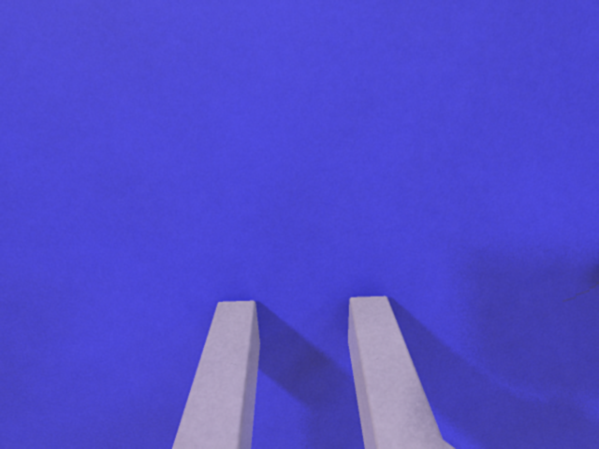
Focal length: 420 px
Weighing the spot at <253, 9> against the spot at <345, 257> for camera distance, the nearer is the spot at <253, 9>.
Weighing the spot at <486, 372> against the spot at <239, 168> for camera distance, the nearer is the spot at <239, 168>.
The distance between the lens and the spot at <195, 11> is 6 cm.
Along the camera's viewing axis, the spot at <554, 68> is 7 cm out.
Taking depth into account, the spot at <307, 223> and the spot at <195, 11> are 4 cm apart.
